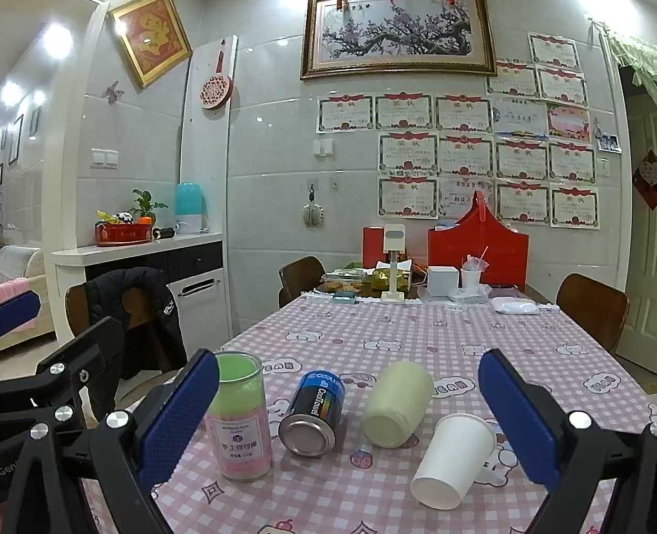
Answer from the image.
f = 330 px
Q1. The spot at 539,84 to the spot at 154,204, how far? I need it in metres. Tell me briefly.
A1. Roughly 1.983 m in a straight line.

Q2. How far away does the spot at 276,289 sit from the point where this was shot? I need it in metres. Answer in a sentence.
A2. The depth is 1.689 m.

Q3. Is the gap between the camera and the spot at 142,412 smaller than 0.16 m? Write 1 for yes and 0 for no.
A3. 1

Q4. What's the length of the vector from the spot at 412,298 to the spot at 276,289? I need it in metres. Tell me briefly.
A4. Close to 0.868 m.

